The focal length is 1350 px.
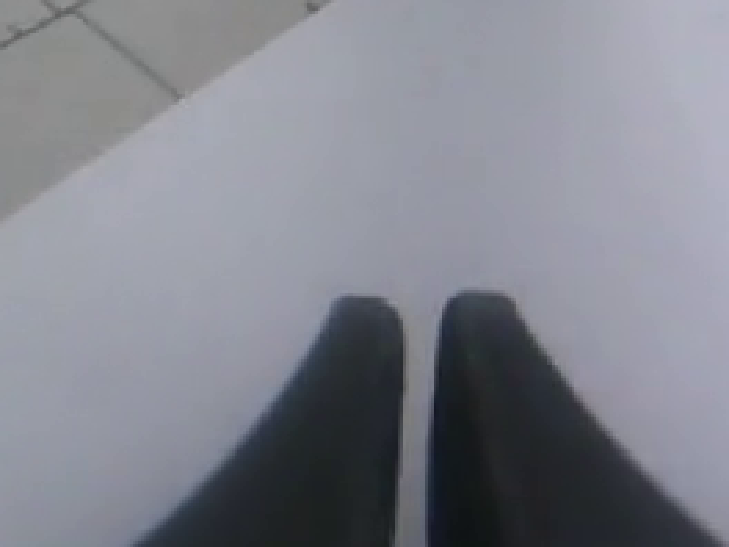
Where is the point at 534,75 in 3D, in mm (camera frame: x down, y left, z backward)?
(-27, -23, -185)

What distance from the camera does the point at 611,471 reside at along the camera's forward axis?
0.087m

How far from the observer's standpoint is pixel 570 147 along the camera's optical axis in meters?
0.178

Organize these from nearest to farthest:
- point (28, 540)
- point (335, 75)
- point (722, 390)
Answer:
point (28, 540) → point (722, 390) → point (335, 75)

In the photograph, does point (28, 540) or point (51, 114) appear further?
point (51, 114)

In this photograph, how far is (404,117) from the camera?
0.177 m

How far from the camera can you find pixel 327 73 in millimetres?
180

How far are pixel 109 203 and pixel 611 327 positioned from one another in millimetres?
61

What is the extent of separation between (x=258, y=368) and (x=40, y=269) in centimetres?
2.7

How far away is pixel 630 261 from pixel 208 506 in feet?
0.314

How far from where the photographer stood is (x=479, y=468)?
0.095 m

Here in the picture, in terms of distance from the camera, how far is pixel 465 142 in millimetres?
176

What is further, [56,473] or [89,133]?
[89,133]

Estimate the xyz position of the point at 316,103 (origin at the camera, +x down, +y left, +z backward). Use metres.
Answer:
(-0.022, 0.006, -0.177)

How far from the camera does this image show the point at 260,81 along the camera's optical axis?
178 millimetres

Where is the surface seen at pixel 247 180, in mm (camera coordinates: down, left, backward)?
(-11, 14, -167)

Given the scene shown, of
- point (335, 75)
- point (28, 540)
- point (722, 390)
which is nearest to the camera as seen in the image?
point (28, 540)

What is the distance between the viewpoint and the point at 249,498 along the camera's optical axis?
0.083 m

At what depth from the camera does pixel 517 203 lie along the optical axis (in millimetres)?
171

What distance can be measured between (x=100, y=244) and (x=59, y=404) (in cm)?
2.1

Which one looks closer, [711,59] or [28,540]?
[28,540]

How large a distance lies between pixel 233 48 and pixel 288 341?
47mm

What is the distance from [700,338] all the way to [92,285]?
0.071 m
